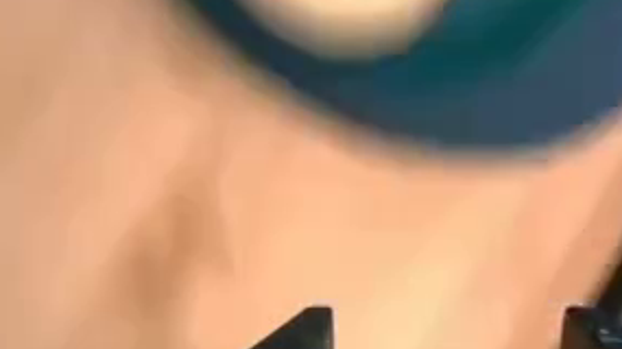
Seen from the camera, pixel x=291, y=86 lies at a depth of 23.4 centimetres.
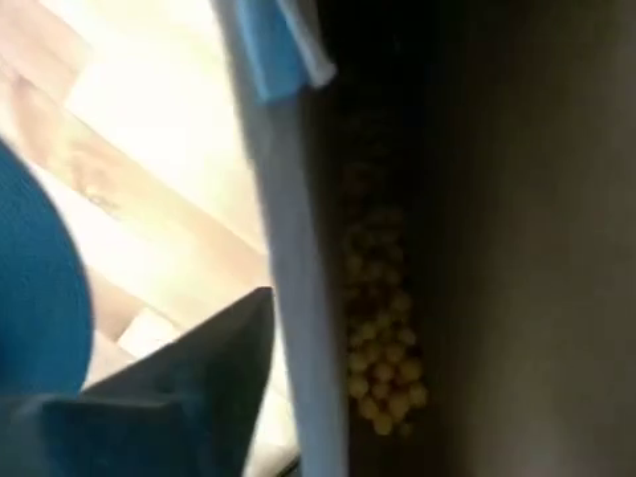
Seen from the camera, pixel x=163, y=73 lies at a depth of 28.6 centimetres.
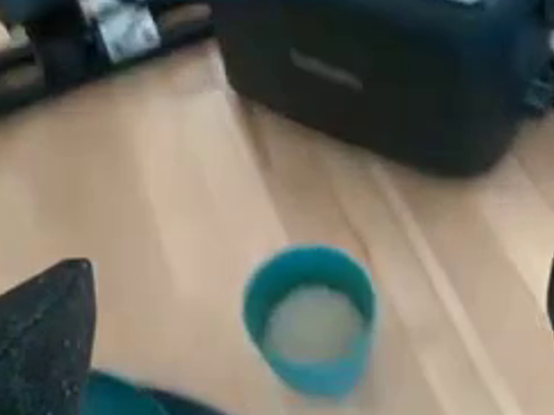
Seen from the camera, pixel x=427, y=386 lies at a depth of 51.0 centimetres.
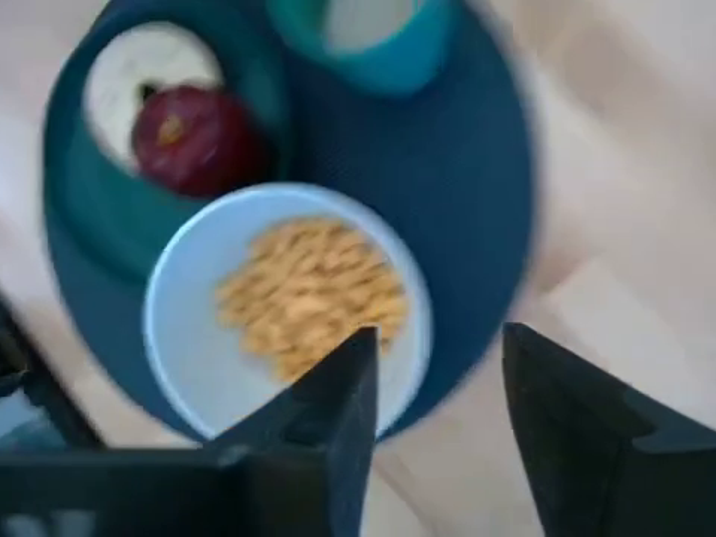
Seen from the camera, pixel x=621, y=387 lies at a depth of 7.0 centimetres.
